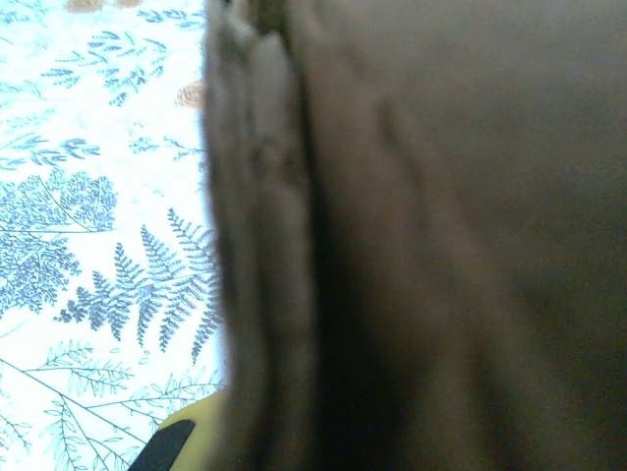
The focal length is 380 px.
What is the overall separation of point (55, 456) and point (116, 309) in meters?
0.07

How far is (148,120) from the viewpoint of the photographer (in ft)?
0.95

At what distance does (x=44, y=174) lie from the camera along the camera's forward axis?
0.26 m

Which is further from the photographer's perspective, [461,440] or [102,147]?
[102,147]

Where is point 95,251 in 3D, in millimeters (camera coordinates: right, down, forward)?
(-132, 10, 231)

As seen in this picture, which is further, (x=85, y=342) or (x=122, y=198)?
(x=122, y=198)

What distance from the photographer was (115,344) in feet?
0.67

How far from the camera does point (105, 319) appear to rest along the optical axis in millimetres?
210

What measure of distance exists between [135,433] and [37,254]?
0.410ft

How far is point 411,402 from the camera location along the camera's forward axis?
0.07 metres

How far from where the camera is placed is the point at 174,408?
188 millimetres

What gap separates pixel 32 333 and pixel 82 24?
29.5 cm

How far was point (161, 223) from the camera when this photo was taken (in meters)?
0.24

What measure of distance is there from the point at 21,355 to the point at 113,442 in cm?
7.1

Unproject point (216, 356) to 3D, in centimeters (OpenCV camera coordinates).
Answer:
(-5.1, 6.4, 20.1)

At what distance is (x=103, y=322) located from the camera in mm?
209

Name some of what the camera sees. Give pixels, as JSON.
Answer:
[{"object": "cardboard wall", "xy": [412, 236]}]

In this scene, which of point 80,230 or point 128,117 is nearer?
point 80,230
